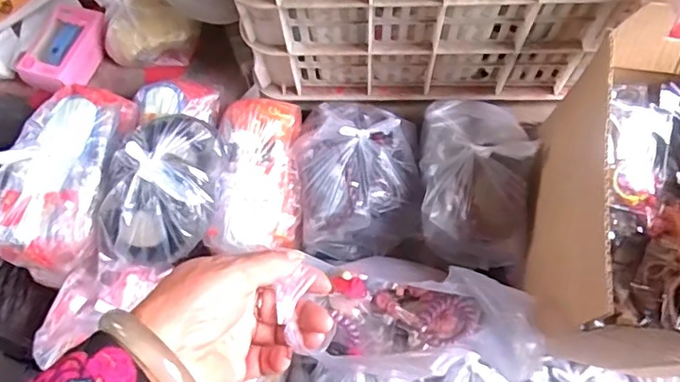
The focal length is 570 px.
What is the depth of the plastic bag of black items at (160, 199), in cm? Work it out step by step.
Edge pixels: (165, 114), (165, 267)
Physical span ≈ 15.4 cm
Span in the image = 267 - 114 = 153 px
Depth = focal length * physical span / span in the image = 570 * 15.4 / 153 = 57.4 cm
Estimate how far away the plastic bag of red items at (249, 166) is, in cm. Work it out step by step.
Edge pixels: (252, 97), (249, 251)
Physical span ≈ 16.7 cm
Span in the image = sqrt((252 - 249)^2 + (251 - 97)^2) = 154 px
Depth = focal length * physical span / span in the image = 570 * 16.7 / 154 = 61.8 cm
